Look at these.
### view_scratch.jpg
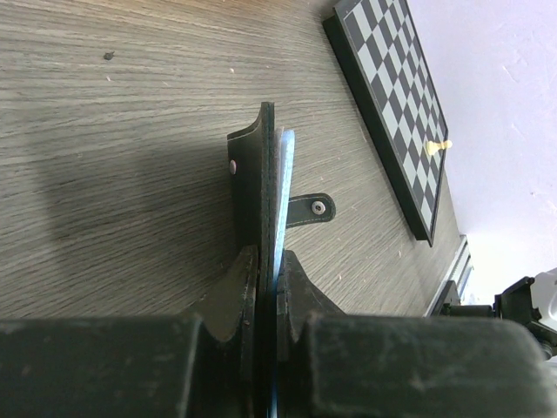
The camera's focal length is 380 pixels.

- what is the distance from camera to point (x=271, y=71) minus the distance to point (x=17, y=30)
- 14.5 cm
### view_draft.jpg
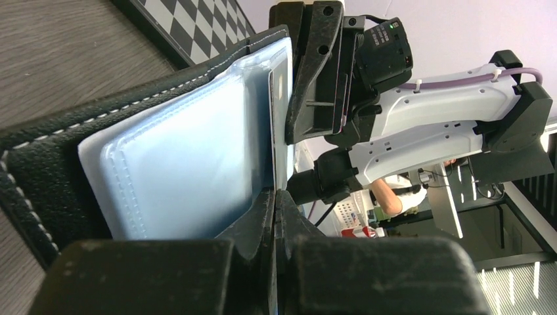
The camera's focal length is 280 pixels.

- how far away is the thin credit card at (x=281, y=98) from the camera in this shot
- 15.4 cm
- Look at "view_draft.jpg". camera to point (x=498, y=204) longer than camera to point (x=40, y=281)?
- yes
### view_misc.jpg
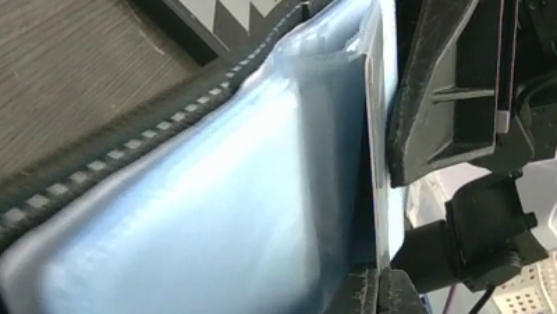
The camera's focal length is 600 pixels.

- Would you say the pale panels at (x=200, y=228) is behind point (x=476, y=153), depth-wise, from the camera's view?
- no
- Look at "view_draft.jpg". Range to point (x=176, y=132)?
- 8.2 cm
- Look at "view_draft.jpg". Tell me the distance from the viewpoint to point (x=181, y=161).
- 8.6 cm
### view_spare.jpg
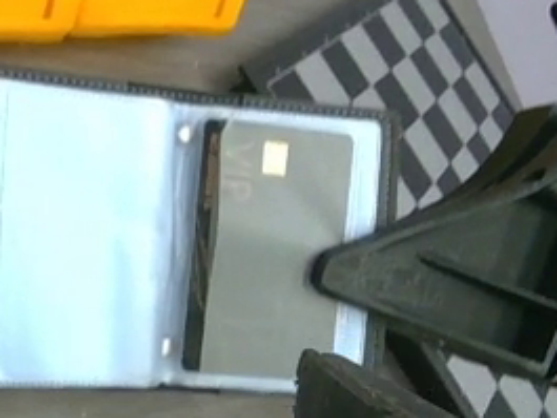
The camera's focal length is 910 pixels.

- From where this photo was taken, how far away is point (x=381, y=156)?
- 33.2 cm
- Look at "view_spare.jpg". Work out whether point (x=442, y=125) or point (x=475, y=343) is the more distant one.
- point (x=442, y=125)
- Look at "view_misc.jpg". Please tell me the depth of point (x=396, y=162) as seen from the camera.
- 17.0 cm
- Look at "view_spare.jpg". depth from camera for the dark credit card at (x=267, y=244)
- 31.2 cm
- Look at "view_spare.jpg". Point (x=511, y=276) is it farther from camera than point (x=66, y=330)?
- yes
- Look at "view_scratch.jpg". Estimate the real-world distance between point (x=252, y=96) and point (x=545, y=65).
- 61.8 cm
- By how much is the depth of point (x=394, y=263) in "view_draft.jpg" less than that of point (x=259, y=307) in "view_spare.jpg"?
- 27.9 cm
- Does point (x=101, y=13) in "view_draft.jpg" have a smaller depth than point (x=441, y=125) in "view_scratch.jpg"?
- yes
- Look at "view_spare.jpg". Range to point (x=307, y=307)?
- 31.9 cm
